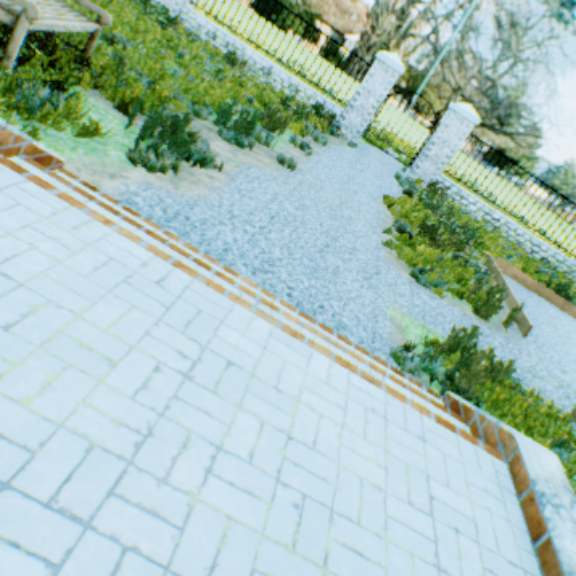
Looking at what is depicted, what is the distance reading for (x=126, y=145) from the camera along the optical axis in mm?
5199

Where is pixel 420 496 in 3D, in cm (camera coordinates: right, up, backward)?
(57, -86, -220)

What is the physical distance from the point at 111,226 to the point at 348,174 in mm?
7587

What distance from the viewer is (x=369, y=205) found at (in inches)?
341

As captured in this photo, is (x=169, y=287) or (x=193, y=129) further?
(x=193, y=129)

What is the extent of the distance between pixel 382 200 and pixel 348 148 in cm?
293

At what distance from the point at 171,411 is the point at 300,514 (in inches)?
21.9

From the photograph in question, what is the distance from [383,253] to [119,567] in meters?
5.69

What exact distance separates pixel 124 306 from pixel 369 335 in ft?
8.93

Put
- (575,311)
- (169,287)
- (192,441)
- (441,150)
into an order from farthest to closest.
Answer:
1. (441,150)
2. (575,311)
3. (169,287)
4. (192,441)

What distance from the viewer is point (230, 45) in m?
13.2

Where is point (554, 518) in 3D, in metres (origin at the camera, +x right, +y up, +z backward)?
(1.19, -1.02, -2.27)

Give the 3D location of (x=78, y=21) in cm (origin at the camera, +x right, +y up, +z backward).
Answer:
(-228, 296, -574)

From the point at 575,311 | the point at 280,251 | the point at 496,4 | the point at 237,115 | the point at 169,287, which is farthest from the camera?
the point at 496,4

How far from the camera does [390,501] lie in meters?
2.09

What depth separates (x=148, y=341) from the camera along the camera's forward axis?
83.6 inches

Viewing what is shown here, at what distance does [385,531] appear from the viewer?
1.95 meters

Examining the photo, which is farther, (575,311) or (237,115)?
(575,311)

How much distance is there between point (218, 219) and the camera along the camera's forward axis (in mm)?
4854

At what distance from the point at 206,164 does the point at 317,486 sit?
4.40 meters

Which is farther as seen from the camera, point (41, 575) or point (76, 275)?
point (76, 275)

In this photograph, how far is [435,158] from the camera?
13.2m

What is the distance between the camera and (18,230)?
89.2 inches
